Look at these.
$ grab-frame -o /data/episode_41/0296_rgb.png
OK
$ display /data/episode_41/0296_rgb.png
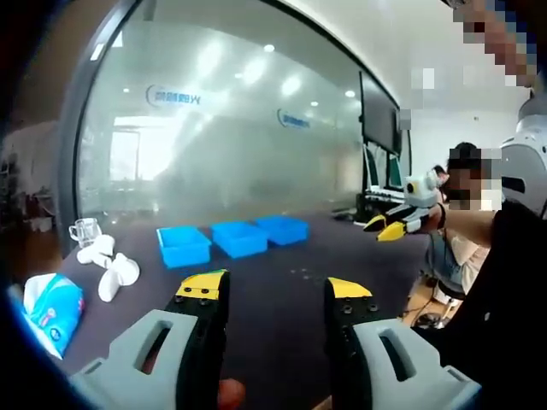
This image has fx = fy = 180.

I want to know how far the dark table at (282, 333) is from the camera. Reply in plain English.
About 20.3 centimeters.
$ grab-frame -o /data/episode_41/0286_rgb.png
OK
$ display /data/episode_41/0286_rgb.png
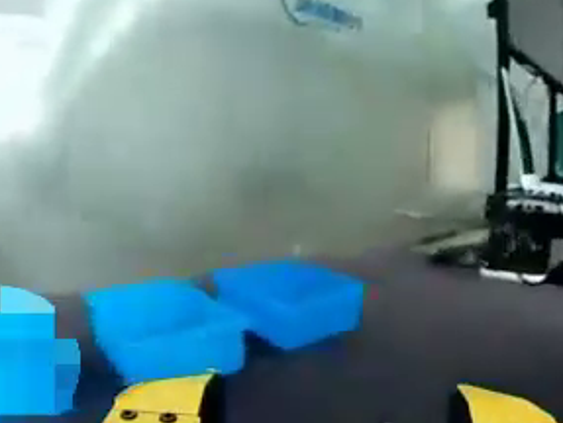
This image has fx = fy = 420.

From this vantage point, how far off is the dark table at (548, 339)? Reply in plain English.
Looks like 37.8 centimeters.
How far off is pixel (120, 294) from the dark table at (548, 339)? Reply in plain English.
About 47.9 centimeters.
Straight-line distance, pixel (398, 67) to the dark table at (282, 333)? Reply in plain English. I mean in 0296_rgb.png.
Straight line: 238.1 centimeters.
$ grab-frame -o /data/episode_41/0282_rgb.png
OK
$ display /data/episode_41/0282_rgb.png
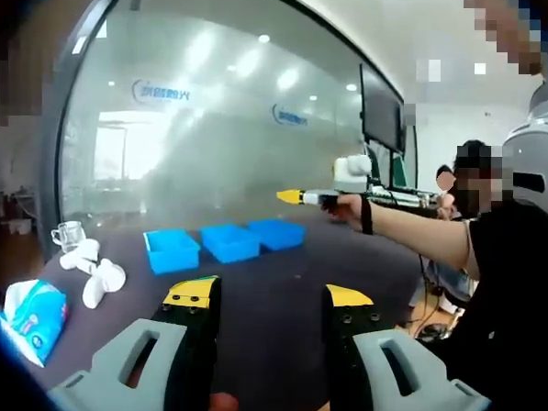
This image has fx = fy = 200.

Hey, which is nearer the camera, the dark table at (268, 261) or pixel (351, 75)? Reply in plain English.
The closer one is the dark table at (268, 261).
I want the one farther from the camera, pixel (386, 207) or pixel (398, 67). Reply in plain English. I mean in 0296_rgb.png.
The more distant is pixel (398, 67).
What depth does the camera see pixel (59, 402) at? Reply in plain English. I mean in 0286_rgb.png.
It's 27.0 centimeters away.
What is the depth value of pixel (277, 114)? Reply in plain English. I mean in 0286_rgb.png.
About 79.2 centimeters from the camera.
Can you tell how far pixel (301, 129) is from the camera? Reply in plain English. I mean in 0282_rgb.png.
Its depth is about 96.8 centimeters.
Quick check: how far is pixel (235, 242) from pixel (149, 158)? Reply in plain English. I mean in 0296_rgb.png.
Looks like 47.4 centimeters.
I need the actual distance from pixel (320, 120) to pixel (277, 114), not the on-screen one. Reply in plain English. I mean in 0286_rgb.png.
roughly 11.4 centimeters
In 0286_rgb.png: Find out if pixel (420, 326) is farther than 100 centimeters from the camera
no
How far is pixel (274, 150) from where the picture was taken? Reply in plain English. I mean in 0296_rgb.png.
It's about 87.1 centimeters away.
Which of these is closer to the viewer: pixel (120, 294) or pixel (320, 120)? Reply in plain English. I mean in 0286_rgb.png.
pixel (120, 294)
